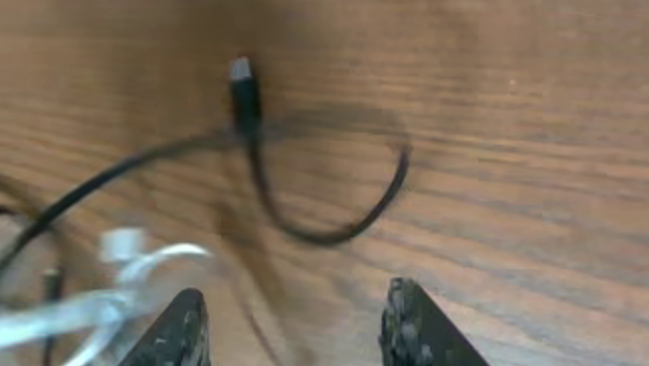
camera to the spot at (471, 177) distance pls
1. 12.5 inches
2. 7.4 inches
1. 12.5 inches

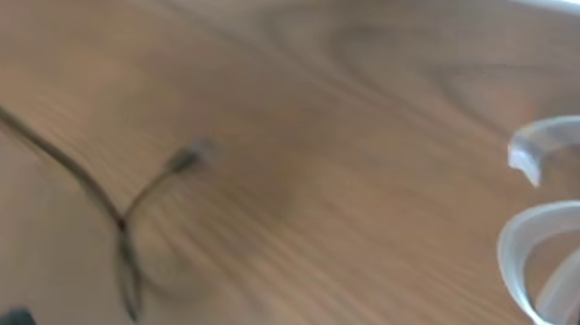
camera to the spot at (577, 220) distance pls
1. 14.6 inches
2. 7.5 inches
1. 14.6 inches

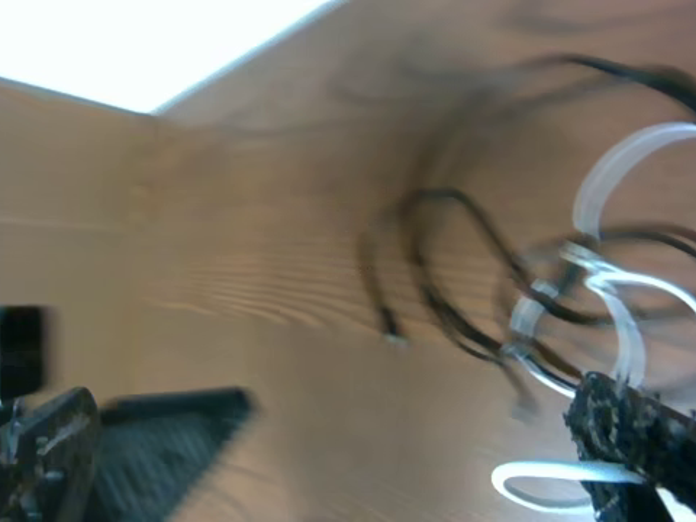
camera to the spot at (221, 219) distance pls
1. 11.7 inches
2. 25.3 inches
2. 25.3 inches

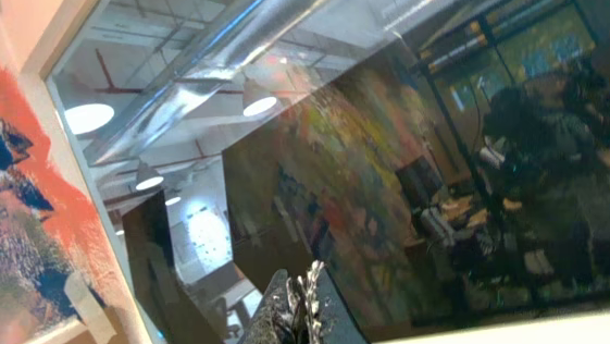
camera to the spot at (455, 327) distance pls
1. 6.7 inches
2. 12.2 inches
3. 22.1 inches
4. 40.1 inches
3. 22.1 inches

